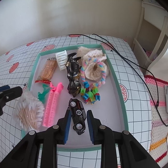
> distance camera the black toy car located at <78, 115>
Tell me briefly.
Looks like 13.7 centimeters.
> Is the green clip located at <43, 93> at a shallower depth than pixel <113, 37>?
Yes
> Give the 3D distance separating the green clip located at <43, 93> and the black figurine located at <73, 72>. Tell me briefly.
Straight line: 8.8 centimeters.
